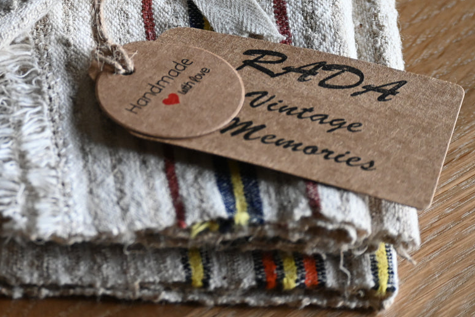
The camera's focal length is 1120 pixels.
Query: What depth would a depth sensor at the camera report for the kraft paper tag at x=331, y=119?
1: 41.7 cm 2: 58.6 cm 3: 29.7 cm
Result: 3: 29.7 cm
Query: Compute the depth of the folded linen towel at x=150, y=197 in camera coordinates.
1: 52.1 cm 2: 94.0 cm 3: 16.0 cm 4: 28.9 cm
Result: 4: 28.9 cm
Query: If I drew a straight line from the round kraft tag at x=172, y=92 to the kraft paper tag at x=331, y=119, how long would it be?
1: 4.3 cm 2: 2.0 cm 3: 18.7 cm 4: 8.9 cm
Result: 1: 4.3 cm
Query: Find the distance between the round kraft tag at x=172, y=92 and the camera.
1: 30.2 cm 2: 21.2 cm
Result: 1: 30.2 cm
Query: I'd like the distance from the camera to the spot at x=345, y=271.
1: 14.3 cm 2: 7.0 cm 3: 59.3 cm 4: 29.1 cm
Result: 4: 29.1 cm
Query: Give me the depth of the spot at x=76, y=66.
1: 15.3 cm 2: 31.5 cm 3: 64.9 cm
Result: 2: 31.5 cm
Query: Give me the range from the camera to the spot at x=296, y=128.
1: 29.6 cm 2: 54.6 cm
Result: 1: 29.6 cm
